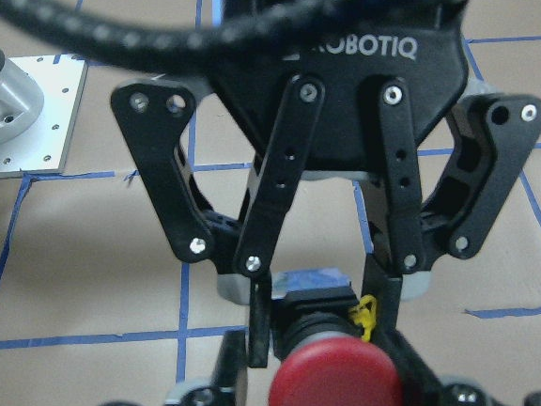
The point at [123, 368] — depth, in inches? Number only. 20.1
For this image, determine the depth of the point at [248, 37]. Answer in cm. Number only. 11.8
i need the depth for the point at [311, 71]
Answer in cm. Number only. 13.0
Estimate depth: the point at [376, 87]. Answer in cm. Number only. 13.4
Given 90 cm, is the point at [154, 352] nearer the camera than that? yes
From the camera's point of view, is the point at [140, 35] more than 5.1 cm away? yes
